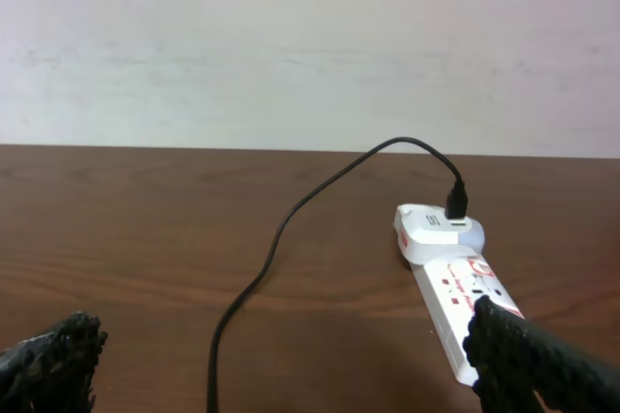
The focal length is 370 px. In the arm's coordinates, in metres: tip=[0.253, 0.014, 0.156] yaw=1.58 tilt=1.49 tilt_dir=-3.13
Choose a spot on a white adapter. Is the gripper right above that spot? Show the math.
White adapter: at (441, 242)
Where the gripper would land: below the image
Offset right in the image ≈ 0.143 m
Offset up in the image ≈ 0.205 m
Image right, in the arm's axes = (cos(yaw), sin(yaw)) = (cos(1.58), sin(1.58)) = (-0.009, 1.000)
Image up, in the arm's axes = (-sin(yaw), cos(yaw)) = (-1.000, -0.009)
Move = offset right × image right + offset up × image up = 0.143 × (-0.009, 1.000) + 0.205 × (-1.000, -0.009) = (-0.206, 0.141) m
Target = tip + move = (0.253, 0.014) + (-0.206, 0.141) = (0.047, 0.155) m
Length of the move = √((-0.206)² + 0.141²) = 0.250 m
Lined up (within 0.02 m)? 0.250 ≥ 0.02, so no
